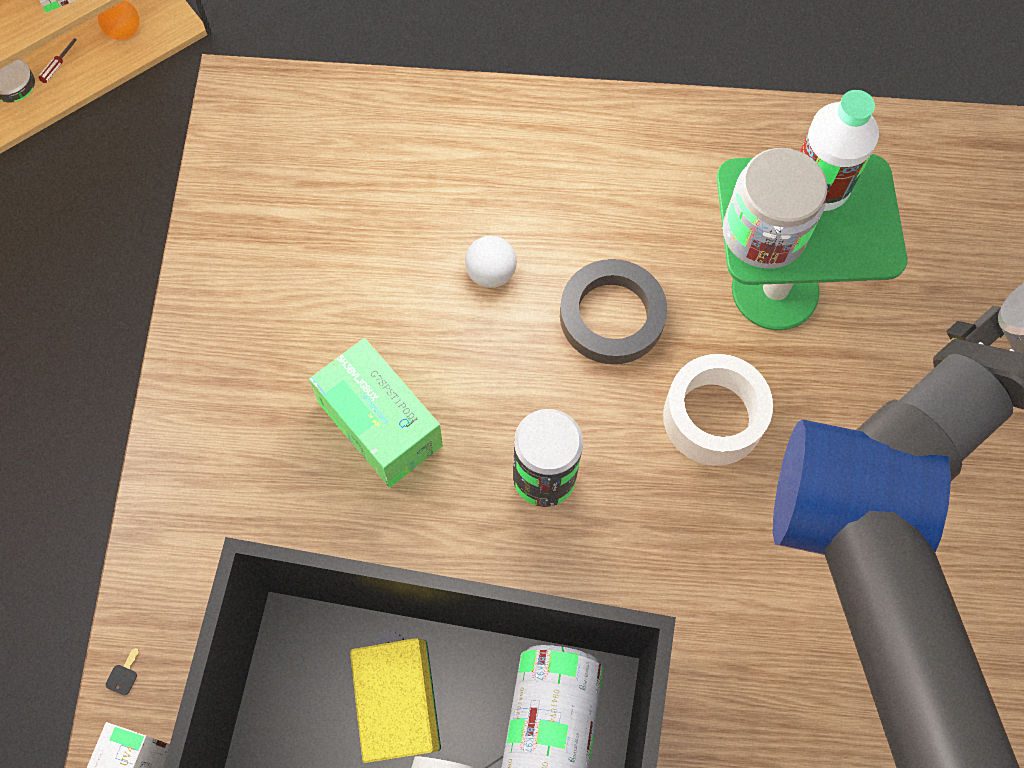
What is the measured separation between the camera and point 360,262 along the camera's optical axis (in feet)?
4.471

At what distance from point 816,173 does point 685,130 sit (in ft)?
1.149

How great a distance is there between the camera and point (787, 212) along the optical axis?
1089 mm

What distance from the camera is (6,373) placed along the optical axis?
215.5 cm

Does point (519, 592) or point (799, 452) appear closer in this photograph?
point (799, 452)

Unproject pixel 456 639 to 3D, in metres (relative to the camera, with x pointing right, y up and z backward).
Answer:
(-0.055, -0.253, -1.209)

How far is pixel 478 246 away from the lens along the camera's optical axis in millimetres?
1312

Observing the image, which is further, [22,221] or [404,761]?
[22,221]

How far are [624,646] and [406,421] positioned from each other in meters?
0.306

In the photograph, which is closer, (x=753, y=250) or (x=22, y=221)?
(x=753, y=250)

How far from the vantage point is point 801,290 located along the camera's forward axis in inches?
53.02

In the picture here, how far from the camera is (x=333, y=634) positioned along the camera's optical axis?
3.968 feet

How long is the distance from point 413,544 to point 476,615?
0.439 feet

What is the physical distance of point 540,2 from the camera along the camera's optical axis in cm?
245.8

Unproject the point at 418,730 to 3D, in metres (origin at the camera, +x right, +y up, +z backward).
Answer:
(-0.087, -0.321, -1.129)

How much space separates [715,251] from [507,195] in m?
0.245

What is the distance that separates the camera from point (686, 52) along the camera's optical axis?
95.17 inches
